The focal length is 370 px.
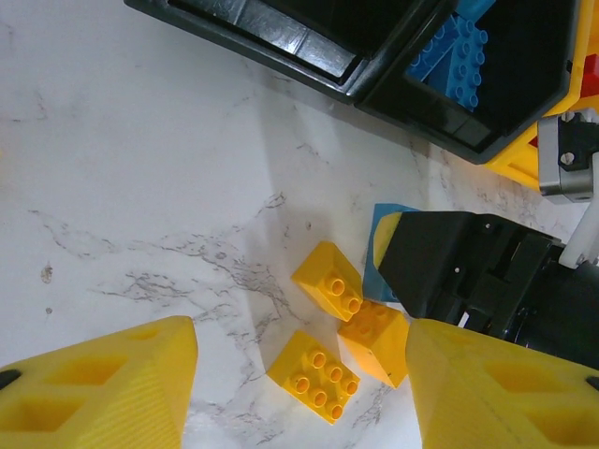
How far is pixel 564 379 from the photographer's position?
0.063 metres

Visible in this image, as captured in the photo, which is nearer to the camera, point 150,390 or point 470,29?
point 150,390

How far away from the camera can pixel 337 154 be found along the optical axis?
0.234 metres

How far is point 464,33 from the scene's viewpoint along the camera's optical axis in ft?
0.838

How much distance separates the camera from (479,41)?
0.263 meters

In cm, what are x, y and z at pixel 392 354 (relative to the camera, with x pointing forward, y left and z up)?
(22.0, -5.7, -7.9)

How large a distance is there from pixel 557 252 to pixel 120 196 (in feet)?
0.636

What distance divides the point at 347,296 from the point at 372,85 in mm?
115

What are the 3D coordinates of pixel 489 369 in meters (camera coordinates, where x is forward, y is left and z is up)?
(0.068, -0.036, -0.028)

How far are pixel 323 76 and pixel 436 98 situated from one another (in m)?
0.072

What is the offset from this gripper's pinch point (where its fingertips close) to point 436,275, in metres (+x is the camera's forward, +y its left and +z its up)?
(0.084, -0.067, 0.004)

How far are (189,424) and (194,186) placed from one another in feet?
0.410

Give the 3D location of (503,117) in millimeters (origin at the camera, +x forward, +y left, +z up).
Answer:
(245, -138, 71)

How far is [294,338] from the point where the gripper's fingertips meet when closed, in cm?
13.0

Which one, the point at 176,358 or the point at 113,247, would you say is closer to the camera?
the point at 176,358

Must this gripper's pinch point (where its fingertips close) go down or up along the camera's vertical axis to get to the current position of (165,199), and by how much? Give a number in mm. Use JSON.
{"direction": "up", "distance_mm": 41}

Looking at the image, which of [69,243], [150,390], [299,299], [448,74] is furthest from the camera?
[448,74]

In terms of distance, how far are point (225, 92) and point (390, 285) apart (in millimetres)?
137

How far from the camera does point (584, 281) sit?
0.142 m

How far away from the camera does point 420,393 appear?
0.085 meters

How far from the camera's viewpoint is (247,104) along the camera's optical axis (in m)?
0.202

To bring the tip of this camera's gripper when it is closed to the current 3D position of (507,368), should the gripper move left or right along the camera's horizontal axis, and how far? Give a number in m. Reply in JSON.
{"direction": "right", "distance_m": 0.039}

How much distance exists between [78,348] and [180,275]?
0.114 meters

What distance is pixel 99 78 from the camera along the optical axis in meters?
0.165

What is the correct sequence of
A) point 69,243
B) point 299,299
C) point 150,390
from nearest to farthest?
1. point 150,390
2. point 69,243
3. point 299,299

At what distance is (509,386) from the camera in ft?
0.231

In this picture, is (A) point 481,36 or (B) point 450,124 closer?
(B) point 450,124
